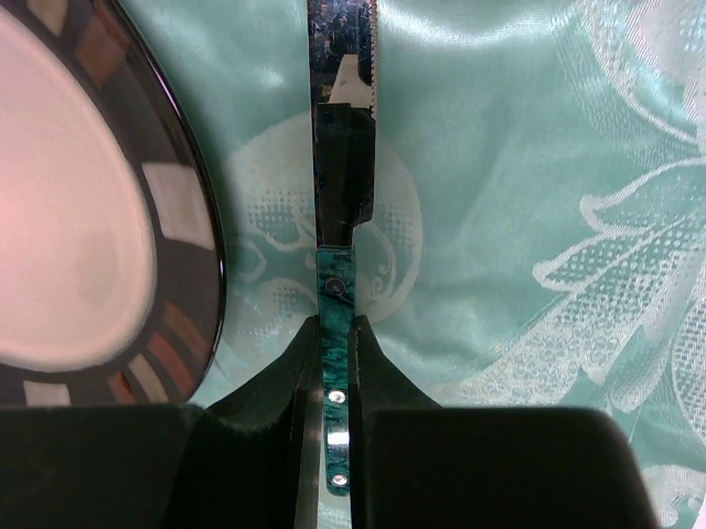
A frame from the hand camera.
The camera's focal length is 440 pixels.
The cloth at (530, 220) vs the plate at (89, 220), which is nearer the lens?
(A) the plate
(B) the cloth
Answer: B
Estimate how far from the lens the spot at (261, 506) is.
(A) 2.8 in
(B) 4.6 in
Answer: A
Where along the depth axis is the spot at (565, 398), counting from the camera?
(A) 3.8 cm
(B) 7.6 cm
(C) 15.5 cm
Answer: C
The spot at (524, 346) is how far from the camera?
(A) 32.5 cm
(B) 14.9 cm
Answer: B
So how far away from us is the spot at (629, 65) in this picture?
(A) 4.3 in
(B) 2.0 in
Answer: A
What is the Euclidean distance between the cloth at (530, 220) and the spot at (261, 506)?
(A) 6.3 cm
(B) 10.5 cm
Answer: B
